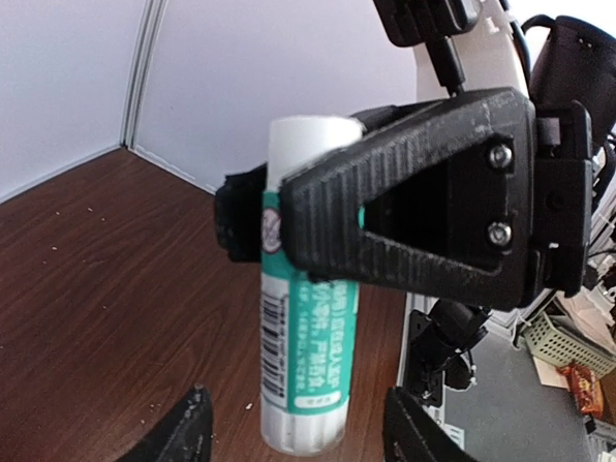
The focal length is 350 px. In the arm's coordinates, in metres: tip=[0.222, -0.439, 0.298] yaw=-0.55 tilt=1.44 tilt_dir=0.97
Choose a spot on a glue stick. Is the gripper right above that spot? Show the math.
Glue stick: pixel (307, 317)
Going straight down, the gripper lands at: (297, 405)
Gap right in the picture ≈ -0.012 m, ignoring height (the point only appears right of the landing spot because of the viewpoint)
Gap up in the picture ≈ -0.001 m
Picture right, in the arm's axes = (cos(yaw), sin(yaw)) = (cos(-0.55), sin(-0.55)) = (0.853, -0.523)
Picture up, in the arm's axes = (-sin(yaw), cos(yaw)) = (0.523, 0.853)
Move = gap right × picture right + gap up × picture up = -0.012 × (0.853, -0.523) + (-0.001) × (0.523, 0.853) = (-0.011, 0.005) m
New position = tip + move = (0.222, -0.439) + (-0.011, 0.005) = (0.211, -0.434) m
Length of the move = √((-0.011)² + 0.005²) = 0.012 m
Lined up (within 0.02 m)? 0.012 < 0.02, so yes
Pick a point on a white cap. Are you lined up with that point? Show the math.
White cap: pixel (300, 139)
Going straight down, the gripper lands at: (297, 405)
Gap right in the picture ≈ -0.024 m
Gap up in the picture ≈ 0.017 m
Picture right, in the arm's axes = (cos(yaw), sin(yaw)) = (cos(-0.55), sin(-0.55)) = (0.853, -0.523)
Picture up, in the arm's axes = (-sin(yaw), cos(yaw)) = (0.523, 0.853)
Move = gap right × picture right + gap up × picture up = -0.024 × (0.853, -0.523) + 0.017 × (0.523, 0.853) = (-0.012, 0.027) m
New position = tip + move = (0.222, -0.439) + (-0.012, 0.027) = (0.210, -0.412) m
Length of the move = √((-0.012)² + 0.027²) = 0.030 m
Lined up (within 0.02 m)? 0.030 ≥ 0.02, so no
